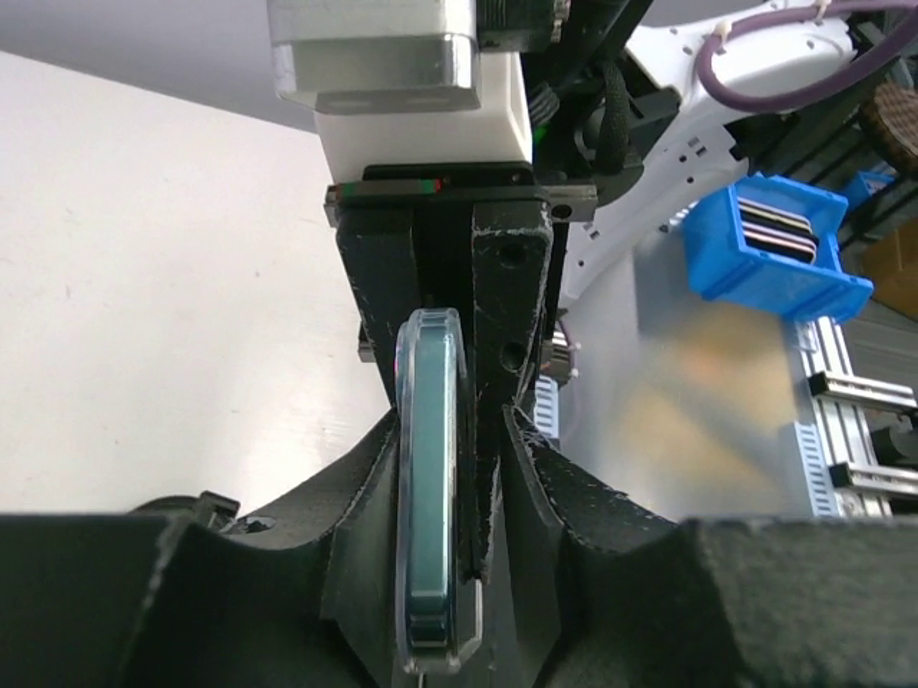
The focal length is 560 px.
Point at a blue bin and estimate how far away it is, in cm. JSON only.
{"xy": [727, 271], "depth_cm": 72.0}
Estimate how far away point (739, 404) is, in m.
0.72
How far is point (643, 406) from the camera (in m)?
0.67
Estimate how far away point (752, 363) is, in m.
0.76
